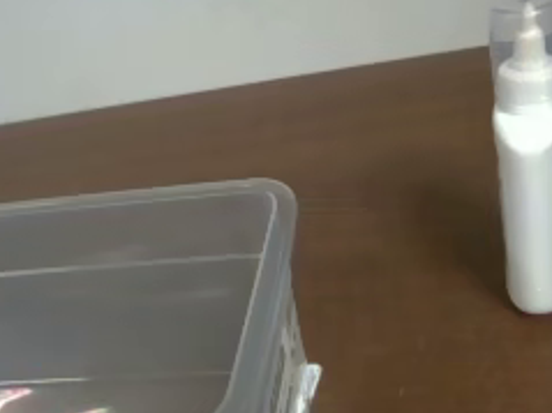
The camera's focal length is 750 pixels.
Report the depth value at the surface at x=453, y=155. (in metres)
0.468

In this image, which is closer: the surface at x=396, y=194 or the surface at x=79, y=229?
surface at x=79, y=229

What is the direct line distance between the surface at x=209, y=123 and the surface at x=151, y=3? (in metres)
0.114

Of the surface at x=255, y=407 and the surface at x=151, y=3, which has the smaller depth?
surface at x=255, y=407

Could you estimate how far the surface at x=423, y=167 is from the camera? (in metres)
0.463

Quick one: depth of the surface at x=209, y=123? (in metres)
0.603

